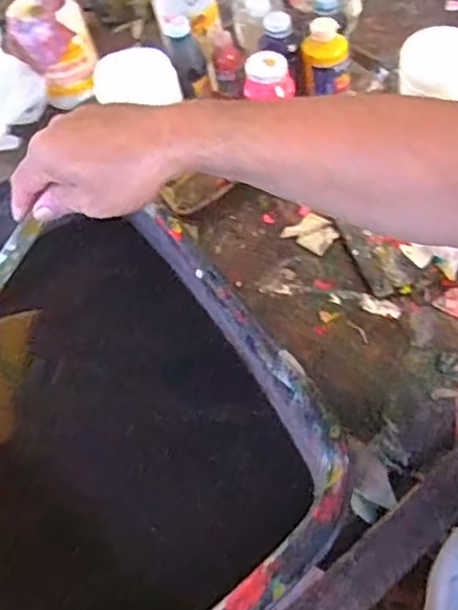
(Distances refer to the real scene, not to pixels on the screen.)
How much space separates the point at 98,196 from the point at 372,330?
343 mm

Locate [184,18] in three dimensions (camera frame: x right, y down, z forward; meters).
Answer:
(-0.058, -0.370, 0.798)

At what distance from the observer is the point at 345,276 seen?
2.354 ft

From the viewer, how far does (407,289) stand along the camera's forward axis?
689mm

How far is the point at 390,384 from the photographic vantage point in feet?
2.11

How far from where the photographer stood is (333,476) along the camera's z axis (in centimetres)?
44.3

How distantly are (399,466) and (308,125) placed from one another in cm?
34.5

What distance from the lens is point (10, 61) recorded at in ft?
2.91

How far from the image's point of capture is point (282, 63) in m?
0.78

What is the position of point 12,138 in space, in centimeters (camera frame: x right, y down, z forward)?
(-30.8, -24.4, 94.1)

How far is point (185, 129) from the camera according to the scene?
16.73 inches

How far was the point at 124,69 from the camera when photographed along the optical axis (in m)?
0.78

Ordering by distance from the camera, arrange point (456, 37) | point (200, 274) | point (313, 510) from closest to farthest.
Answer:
1. point (313, 510)
2. point (200, 274)
3. point (456, 37)

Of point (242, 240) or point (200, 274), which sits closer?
point (200, 274)

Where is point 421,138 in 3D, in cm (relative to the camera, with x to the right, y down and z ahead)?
(12.2, -10.6, 38.8)

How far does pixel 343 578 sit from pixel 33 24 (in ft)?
2.48

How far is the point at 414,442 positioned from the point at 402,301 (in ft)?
0.49

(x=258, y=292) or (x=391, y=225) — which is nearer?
(x=391, y=225)

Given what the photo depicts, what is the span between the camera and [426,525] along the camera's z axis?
577 mm

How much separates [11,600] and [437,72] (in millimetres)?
664

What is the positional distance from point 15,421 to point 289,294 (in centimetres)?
29.7

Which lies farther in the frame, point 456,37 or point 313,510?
point 456,37

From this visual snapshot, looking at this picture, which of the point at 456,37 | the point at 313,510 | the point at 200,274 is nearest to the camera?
the point at 313,510
